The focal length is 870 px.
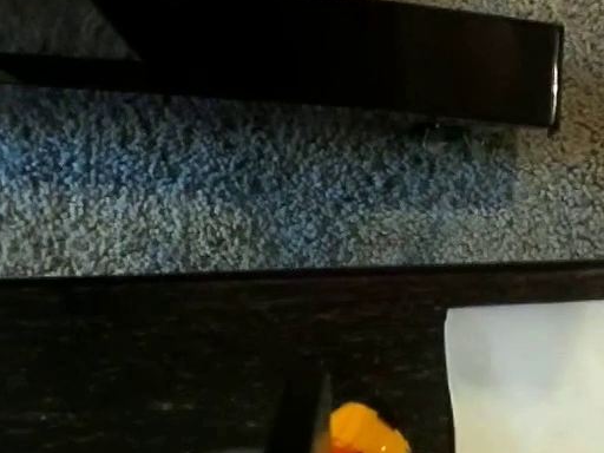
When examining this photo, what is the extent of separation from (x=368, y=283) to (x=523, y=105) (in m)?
0.34

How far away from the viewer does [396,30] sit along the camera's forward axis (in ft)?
1.81

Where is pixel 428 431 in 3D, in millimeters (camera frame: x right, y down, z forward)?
(40, 64, 265)

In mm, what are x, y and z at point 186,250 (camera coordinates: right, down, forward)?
(-86, 19, 677)

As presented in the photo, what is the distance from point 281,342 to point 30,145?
0.48 m

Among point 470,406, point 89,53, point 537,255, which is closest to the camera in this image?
point 470,406

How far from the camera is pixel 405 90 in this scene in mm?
554

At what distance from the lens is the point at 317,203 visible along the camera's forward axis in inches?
26.57

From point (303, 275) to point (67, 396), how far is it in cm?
8.1

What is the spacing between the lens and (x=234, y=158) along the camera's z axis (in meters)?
0.68

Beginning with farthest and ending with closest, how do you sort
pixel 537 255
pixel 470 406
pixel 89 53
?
1. pixel 537 255
2. pixel 89 53
3. pixel 470 406

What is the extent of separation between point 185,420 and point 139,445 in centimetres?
1.6

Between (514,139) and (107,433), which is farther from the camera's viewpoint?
(514,139)

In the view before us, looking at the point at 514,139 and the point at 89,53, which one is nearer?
the point at 89,53

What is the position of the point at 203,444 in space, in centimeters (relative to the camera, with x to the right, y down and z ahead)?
(-3.0, 6.7, 26.7)

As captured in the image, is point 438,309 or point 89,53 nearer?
point 438,309

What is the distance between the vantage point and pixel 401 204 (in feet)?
2.20

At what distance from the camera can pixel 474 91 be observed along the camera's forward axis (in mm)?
562

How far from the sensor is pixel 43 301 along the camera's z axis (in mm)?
275

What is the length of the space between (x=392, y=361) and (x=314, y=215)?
410 mm

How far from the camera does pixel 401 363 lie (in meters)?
0.27

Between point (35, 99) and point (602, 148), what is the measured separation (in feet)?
1.44

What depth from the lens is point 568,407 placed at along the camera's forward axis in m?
0.26
